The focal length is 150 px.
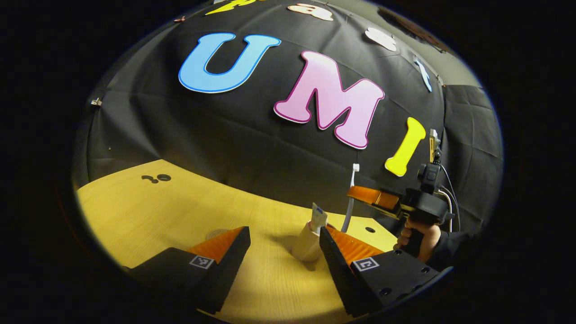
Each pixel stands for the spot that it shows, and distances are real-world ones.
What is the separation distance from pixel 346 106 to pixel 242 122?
34.8 cm

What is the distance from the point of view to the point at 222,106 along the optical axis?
38.3cm

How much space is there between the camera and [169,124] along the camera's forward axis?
381 millimetres

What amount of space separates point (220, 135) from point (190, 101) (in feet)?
0.603

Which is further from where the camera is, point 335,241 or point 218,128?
point 218,128

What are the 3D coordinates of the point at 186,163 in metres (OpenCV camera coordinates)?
(-0.393, -0.010, 0.461)

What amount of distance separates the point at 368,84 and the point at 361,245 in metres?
0.580

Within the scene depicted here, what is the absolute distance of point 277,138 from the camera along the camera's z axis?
17.58 inches

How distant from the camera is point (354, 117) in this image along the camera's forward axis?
440 mm

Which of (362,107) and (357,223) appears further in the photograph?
(357,223)

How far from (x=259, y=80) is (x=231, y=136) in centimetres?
22.2

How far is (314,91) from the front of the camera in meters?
0.398

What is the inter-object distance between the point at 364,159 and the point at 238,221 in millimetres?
486

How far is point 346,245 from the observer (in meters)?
0.101

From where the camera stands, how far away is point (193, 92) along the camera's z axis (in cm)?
34.1

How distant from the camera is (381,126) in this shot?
458 mm

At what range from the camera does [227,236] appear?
4.45 inches

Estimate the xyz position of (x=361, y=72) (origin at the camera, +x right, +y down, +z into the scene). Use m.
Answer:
(0.278, -0.404, 0.383)

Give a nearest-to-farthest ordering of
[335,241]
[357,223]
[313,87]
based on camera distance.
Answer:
1. [335,241]
2. [313,87]
3. [357,223]

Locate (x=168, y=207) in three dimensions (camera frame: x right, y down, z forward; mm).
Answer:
(-295, 116, 248)

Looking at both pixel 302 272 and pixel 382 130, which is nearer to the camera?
pixel 302 272

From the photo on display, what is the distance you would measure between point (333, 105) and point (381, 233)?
62.5 cm

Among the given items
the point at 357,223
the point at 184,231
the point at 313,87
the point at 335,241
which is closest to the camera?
the point at 335,241
